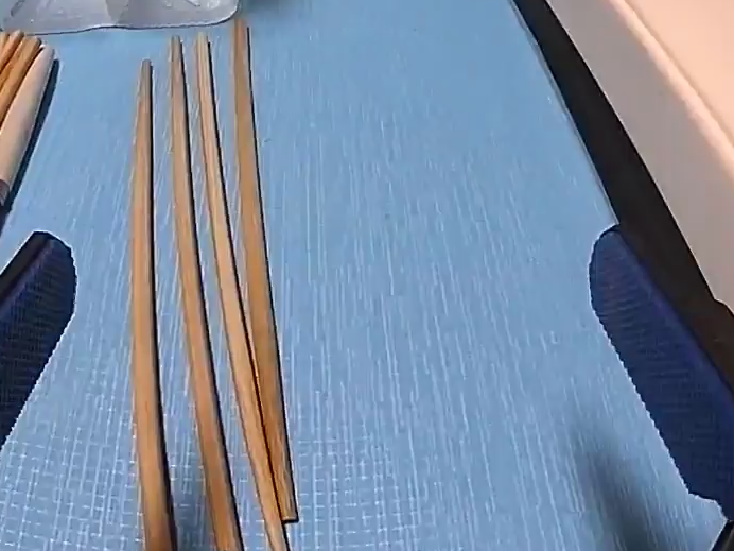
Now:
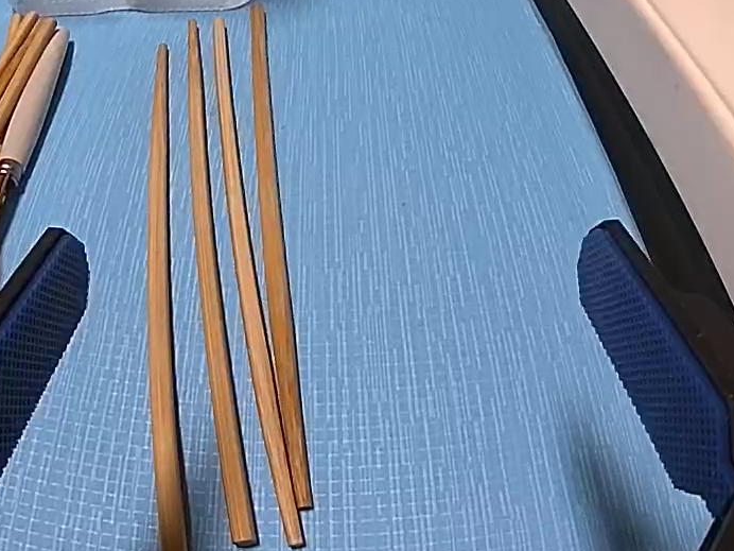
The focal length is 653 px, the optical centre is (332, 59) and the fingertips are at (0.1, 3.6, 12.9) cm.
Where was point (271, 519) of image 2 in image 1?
[256, 532]
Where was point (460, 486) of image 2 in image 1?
[445, 497]
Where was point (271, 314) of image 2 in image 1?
[254, 328]
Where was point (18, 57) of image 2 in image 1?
[3, 76]
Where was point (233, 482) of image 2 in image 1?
[219, 495]
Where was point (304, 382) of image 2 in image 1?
[288, 395]
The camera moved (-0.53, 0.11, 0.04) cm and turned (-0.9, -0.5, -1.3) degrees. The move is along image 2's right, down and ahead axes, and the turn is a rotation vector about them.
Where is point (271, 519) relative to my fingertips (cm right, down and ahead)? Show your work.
Same point in image 1: (256, 532)
Lens distortion: too large to triangulate
Estimated depth ≈ 13.7 cm
Right of the camera ≈ -1.6 cm
Down from the camera ≈ 11.8 cm
From the fingertips = (right, down, depth) − fingertips = (-1.6, 11.8, 13.7) − (0.1, 3.6, 12.9) = (-1.7, 8.2, 0.8) cm
Between the fingers? no
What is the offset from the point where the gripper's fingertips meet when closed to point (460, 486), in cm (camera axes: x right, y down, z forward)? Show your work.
Same point in image 1: (445, 497)
Lens distortion: too large to triangulate
Estimated depth ≈ 14.4 cm
Right of the camera ≈ 3.4 cm
Down from the camera ≈ 11.3 cm
From the fingertips = (right, down, depth) − fingertips = (3.4, 11.3, 14.4) − (0.1, 3.6, 12.9) = (3.3, 7.7, 1.5) cm
Between the fingers? no
